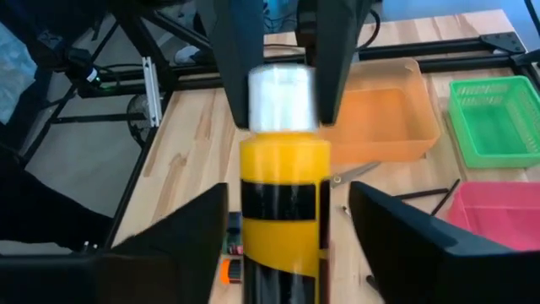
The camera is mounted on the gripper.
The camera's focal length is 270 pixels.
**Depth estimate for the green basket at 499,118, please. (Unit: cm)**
About 46.7 centimetres.

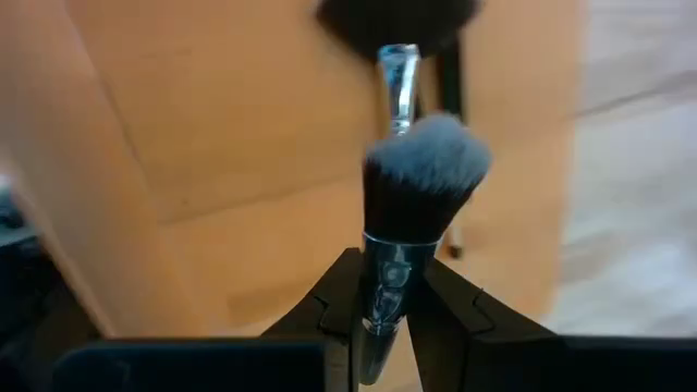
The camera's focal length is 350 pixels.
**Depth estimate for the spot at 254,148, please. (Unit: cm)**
About 18.1 centimetres.

